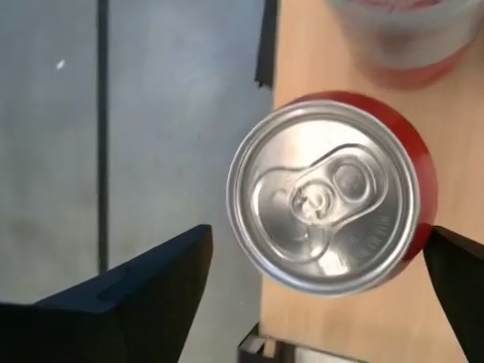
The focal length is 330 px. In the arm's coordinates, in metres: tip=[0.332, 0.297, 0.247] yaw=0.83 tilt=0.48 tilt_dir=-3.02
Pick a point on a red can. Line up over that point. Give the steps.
Red can: at (331, 197)
Where the gripper would land: (318, 241)
Error right in the image: about 0.009 m
Error up in the image: about 0.017 m
Image right, in the arm's axes = (cos(yaw), sin(yaw)) = (cos(0.83), sin(0.83)) = (0.675, 0.738)
Image up, in the arm's axes = (-sin(yaw), cos(yaw)) = (-0.738, 0.675)
Move = error right * image right + error up * image up = 0.009 * (0.675, 0.738) + 0.017 * (-0.738, 0.675) = (-0.006, 0.018) m
Goal = tip + move = (0.332, 0.297) + (-0.006, 0.018) = (0.326, 0.315) m
Distance to move = sqrt((-0.006)^2 + 0.018^2) = 0.019 m
Lined up before moving (within 0.02 m)? 0.019 < 0.02, so yes
